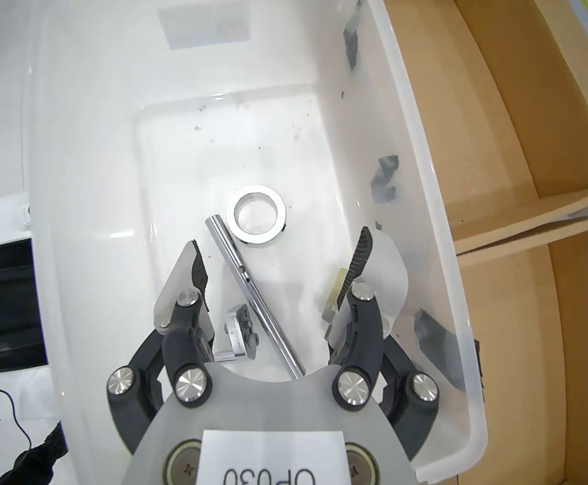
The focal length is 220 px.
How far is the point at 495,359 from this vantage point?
0.699 ft

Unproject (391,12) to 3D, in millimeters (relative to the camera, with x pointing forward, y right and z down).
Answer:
(248, 129, -266)

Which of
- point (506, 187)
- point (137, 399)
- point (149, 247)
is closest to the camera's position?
point (137, 399)

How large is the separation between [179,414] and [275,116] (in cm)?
23.5

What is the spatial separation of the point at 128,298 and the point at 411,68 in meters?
0.376

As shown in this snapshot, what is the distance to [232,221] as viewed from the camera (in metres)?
0.201

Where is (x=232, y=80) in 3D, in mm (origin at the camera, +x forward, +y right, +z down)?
(217, -53, -151)

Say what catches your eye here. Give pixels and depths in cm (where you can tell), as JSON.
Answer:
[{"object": "small clamp block", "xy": [239, 333], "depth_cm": 17.5}, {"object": "metal ring", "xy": [256, 239]}]

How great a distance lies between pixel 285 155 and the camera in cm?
22.0

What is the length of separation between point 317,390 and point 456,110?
32.0 cm

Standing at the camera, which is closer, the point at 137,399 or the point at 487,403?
the point at 137,399

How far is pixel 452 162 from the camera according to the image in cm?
23.2

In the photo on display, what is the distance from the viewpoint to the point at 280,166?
0.218 metres

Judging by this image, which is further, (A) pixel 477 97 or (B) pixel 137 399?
(A) pixel 477 97

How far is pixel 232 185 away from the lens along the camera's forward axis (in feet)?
0.697

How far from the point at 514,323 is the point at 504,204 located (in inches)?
5.14

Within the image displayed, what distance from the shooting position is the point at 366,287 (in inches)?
3.50

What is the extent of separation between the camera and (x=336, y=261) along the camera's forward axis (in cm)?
21.1
